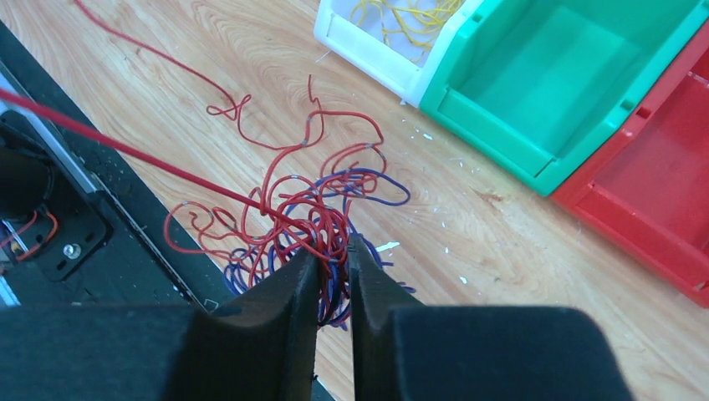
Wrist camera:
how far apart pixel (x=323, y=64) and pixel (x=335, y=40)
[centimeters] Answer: Approximately 3.9 cm.
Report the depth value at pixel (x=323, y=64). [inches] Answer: About 13.8 in.
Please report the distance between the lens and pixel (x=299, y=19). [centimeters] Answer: Depth: 36.8 cm.
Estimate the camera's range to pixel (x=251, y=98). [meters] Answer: About 0.353 m from the camera.
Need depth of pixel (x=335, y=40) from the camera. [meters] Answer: Pixel (x=335, y=40) sits about 0.316 m away.
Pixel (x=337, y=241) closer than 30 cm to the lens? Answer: Yes
